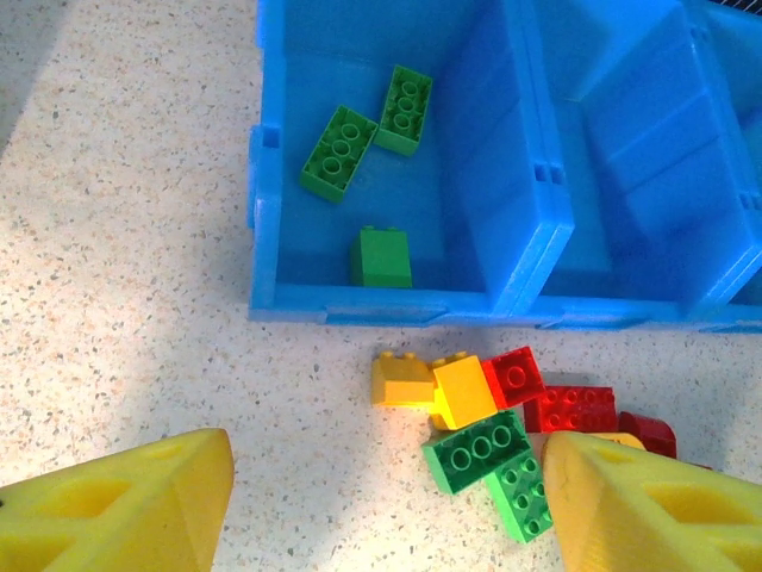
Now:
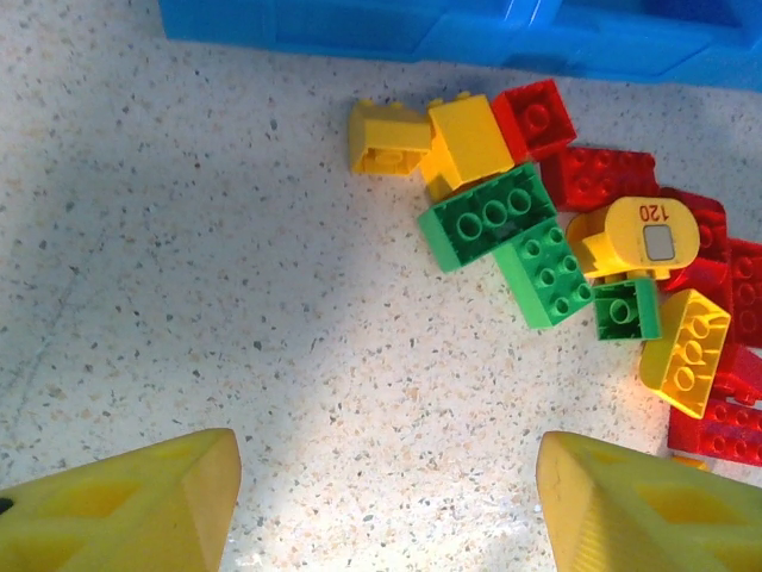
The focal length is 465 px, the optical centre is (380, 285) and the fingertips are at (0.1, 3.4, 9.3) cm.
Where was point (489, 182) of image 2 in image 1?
[478, 423]
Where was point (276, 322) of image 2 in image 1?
[306, 531]
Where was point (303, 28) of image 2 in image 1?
[346, 311]
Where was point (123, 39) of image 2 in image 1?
[213, 305]
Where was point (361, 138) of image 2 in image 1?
[381, 391]
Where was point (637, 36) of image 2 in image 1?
[595, 314]
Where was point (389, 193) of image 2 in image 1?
[401, 421]
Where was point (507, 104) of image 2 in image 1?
[493, 366]
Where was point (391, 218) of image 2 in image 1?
[400, 442]
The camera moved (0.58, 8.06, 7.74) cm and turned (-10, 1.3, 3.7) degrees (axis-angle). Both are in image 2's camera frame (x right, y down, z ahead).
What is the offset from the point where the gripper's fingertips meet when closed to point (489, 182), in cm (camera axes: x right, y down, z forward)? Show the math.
Same point in image 1: (478, 423)
Lens distortion: small
Without the rotation = (478, 423) rotated by (10, -1.3, -3.7) degrees = (470, 332)
Disparity in y = 332 − 182 = 150 px
Pixels from centre = 332 − 285 = 47 px
Depth = (focal length × move down − pixels from centre × move ahead) / disparity = (465 × 8.06 − 47 × 7.74) / 150 = (3747.9 − 363.78) / 150 = 3384.12 / 150 = 22.6 cm
Right of the camera = (x − centre x) × depth / focal length = (489 − 380) × 22.6 / 465 = 5.3 cm
Down from the camera = (y − centre y) × depth / focal length = (182 − 285) × 22.6 / 465 = -5.0 cm
From the fingertips = (right, down, depth) − fingertips = (5.3, -5.0, 22.6) − (0.1, 3.4, 9.3) = (5.2, -8.4, 13.3) cm
Between the fingers? no
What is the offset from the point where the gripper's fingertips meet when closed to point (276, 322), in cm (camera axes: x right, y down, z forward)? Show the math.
Same point in image 1: (306, 531)
Lens distortion: small
Without the rotation = (306, 531) rotated by (10, -1.3, -3.7) degrees = (313, 440)
Disparity in y = 440 − 322 = 118 px
Pixels from centre = 440 − 285 = 155 px
Depth = (focal length × move down − pixels from centre × move ahead) / disparity = (465 × 8.06 − 155 × 7.74) / 118 = (3747.9 − 1199.7) / 118 = 2548.2 / 118 = 21.6 cm
Right of the camera = (x − centre x) × depth / focal length = (276 − 380) × 21.6 / 465 = -4.8 cm
Down from the camera = (y − centre y) × depth / focal length = (322 − 285) × 21.6 / 465 = 1.7 cm
From the fingertips = (right, down, depth) − fingertips = (-4.8, 1.7, 21.6) − (0.1, 3.4, 9.3) = (-4.9, -1.7, 12.3) cm
Between the fingers? no
